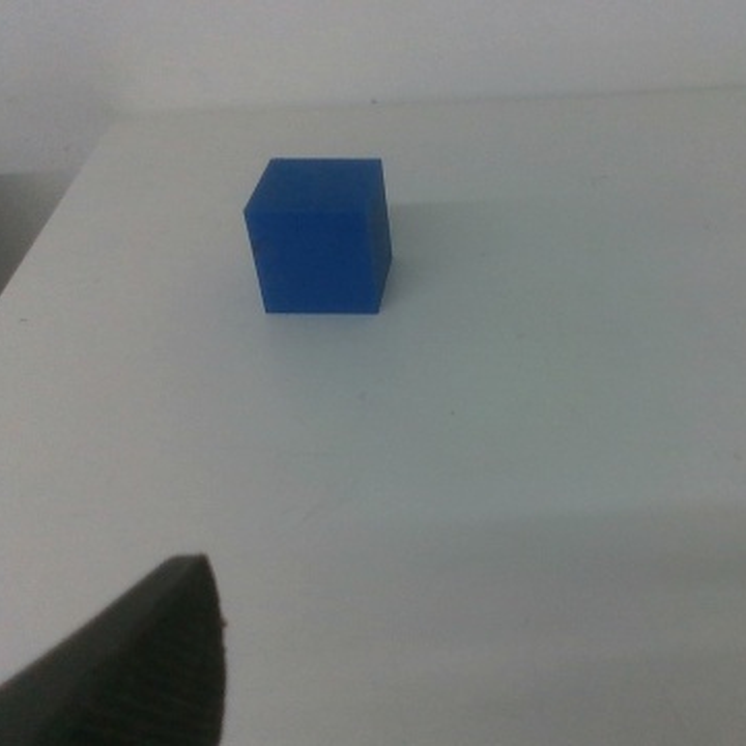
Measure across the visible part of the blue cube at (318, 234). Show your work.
Physical span ≈ 6.6 cm
Opposite edges: (318, 158), (318, 313)
Span in pixels = 313 - 158 = 155 px
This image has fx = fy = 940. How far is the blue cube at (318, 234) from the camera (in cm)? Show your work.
Depth = focal length × physical span / span in pixels = 940 × 6.6 / 155 = 40.0 cm
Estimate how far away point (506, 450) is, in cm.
32.8
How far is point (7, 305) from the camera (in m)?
0.416
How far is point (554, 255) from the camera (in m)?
0.436
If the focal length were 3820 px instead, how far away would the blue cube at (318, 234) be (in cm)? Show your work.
Depth = focal length × physical span / span in pixels = 3820 × 6.6 / 155 = 162.7 cm
